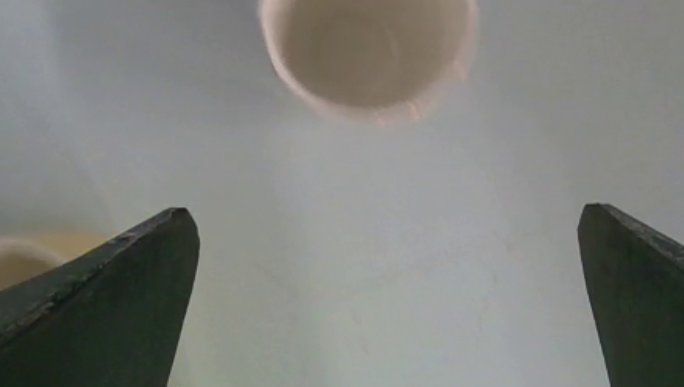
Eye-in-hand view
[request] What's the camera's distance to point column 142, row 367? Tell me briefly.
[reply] Point column 142, row 367 lies at roughly 12.4 centimeters from the camera.
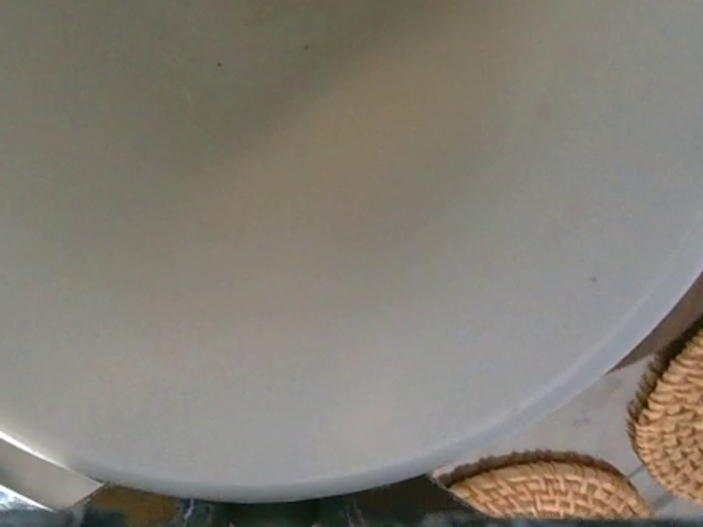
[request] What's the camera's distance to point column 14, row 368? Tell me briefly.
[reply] Point column 14, row 368 lies at roughly 8.4 centimeters from the camera.
